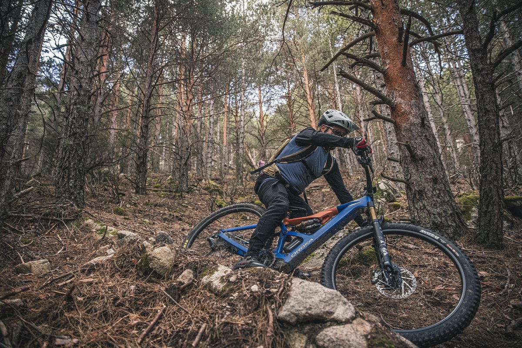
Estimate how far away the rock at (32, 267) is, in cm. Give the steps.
Edges: (15, 270), (50, 266)
Real span ≈ 30.2 cm
Span in the image = sqrt((50 - 15)^2 + (270 - 266)^2) = 35 px
Focal length ≈ 250 px
Distance from the camera = focal length * real span / span in the image = 250 * 30.2 / 35 = 215.7 cm
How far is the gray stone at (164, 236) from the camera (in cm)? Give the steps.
Edges: (154, 237), (172, 240)
Real span ≈ 18.9 cm
Span in the image = sqrt((172 - 154)^2 + (240 - 237)^2) = 18 px
Distance from the camera = focal length * real span / span in the image = 250 * 18.9 / 18 = 262.5 cm
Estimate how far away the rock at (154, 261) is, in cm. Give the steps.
Edges: (137, 263), (173, 263)
Real span ≈ 29.6 cm
Span in the image = 173 - 137 = 36 px
Distance from the camera = focal length * real span / span in the image = 250 * 29.6 / 36 = 205.6 cm
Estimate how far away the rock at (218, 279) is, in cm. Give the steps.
Edges: (223, 265), (208, 290)
Real span ≈ 21.8 cm
Span in the image = sqrt((223 - 208)^2 + (290 - 265)^2) = 29 px
Distance from the camera = focal length * real span / span in the image = 250 * 21.8 / 29 = 187.9 cm
